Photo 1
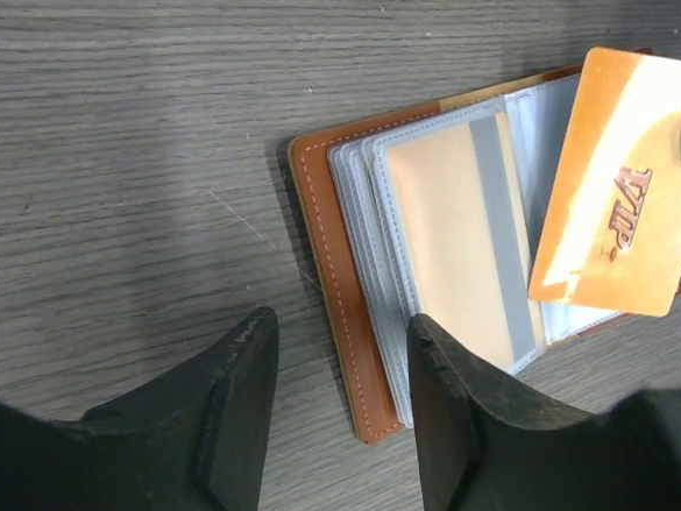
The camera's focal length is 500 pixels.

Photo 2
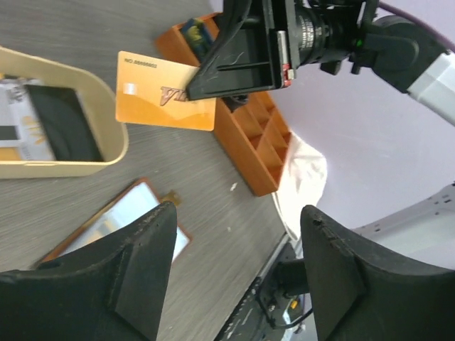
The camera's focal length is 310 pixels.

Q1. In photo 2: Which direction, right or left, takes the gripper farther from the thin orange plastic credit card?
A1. Right

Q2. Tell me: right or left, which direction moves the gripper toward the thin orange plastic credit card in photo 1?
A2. Right

